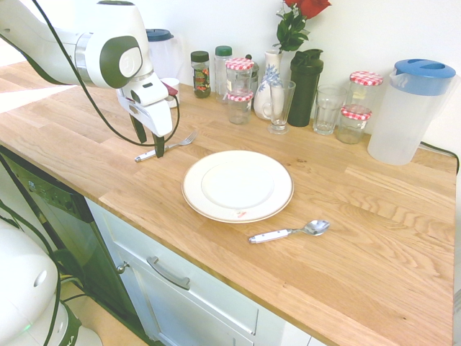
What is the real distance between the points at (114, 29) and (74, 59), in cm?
8.5
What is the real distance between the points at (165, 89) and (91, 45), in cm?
16.5
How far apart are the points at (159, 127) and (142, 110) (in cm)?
6.7
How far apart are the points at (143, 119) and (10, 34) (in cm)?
27.9
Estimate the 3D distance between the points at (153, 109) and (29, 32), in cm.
23.2
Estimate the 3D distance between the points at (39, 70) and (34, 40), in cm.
5.8
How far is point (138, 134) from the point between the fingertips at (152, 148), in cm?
5.2
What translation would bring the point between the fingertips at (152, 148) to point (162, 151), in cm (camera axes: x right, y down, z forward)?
3.7, 0.9, -4.0
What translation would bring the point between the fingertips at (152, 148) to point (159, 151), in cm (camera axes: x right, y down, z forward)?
3.1, 0.9, -4.8
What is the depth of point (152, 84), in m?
0.602
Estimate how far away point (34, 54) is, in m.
0.473
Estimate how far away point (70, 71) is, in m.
0.492
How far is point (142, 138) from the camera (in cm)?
77.5
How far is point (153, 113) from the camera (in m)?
0.599
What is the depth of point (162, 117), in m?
0.616
